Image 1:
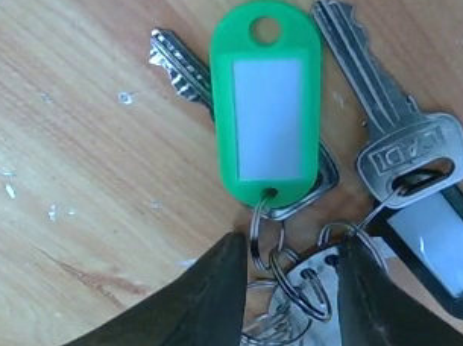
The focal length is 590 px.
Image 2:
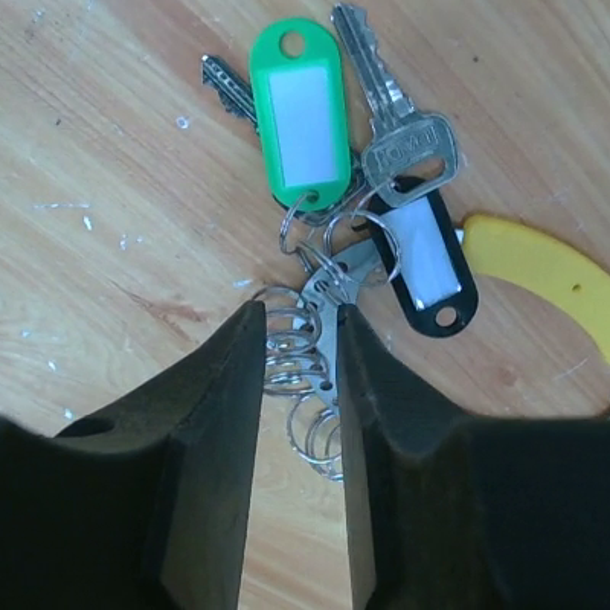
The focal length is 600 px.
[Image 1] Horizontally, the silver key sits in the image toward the right.
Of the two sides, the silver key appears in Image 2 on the right.
